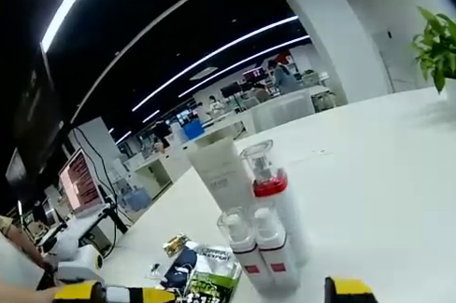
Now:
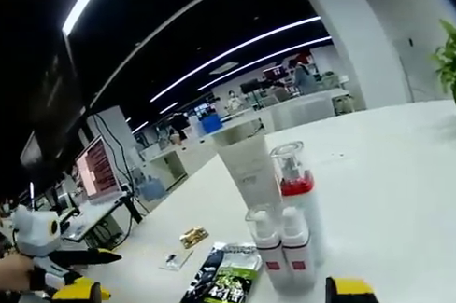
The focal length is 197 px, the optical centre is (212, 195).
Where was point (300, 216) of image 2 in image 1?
[274, 217]
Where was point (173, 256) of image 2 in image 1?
[157, 265]
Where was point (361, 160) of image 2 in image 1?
[342, 155]
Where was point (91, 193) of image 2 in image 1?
[75, 207]
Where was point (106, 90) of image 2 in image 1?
[87, 102]
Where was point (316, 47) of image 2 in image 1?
[295, 46]
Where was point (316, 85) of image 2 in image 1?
[296, 84]
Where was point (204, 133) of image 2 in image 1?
[186, 140]
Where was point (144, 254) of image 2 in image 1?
[129, 265]
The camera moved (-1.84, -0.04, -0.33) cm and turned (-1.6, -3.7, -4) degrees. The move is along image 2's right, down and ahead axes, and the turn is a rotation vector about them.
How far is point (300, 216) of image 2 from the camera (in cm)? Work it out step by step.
Match in image 1: (274, 217)
Lens distortion: too large to triangulate
Estimated depth ≈ 17.6 cm
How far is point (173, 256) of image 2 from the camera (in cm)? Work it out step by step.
Match in image 1: (157, 265)
Lens distortion: too large to triangulate
Estimated depth ≈ 42.1 cm
